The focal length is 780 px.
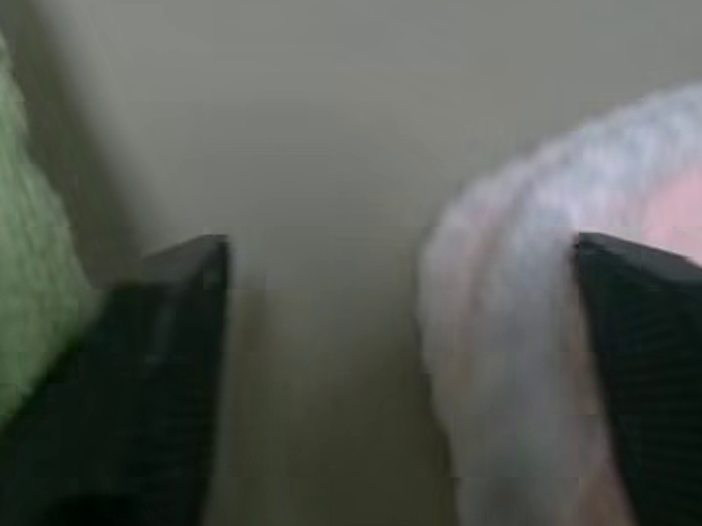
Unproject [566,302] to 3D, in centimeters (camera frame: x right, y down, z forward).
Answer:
(3.1, 0.6, 11.3)

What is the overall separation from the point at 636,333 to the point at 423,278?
0.046 m

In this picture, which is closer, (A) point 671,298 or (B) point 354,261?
(A) point 671,298

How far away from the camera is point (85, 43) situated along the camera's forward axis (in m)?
0.162

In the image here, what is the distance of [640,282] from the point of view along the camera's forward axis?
0.281 feet

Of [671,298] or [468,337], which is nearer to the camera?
[671,298]

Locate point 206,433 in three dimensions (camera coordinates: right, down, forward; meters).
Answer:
(-0.016, 0.019, 0.087)

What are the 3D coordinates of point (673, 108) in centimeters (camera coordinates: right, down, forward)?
(5.8, -2.8, 13.6)

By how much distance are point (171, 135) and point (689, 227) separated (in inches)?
3.79

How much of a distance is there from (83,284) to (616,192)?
8.6 cm

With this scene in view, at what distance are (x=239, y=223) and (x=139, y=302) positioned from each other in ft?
0.195

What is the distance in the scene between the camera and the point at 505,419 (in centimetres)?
10.7

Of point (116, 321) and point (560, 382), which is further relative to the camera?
point (560, 382)

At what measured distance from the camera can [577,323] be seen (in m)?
0.111

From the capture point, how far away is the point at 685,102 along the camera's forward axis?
13.7 cm

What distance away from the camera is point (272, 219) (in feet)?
0.454

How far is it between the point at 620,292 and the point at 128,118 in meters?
0.104

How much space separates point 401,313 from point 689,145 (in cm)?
5.7

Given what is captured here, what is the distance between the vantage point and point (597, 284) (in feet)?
0.312

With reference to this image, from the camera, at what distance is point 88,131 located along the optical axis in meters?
0.149

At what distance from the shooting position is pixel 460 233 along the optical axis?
128 millimetres
